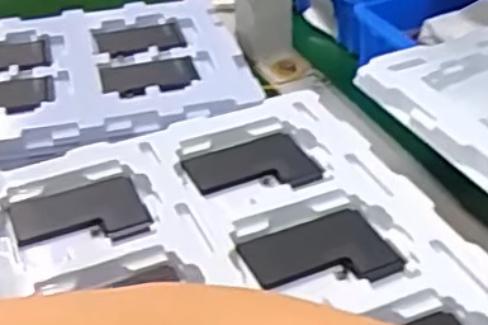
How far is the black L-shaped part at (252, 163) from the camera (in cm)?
50.4
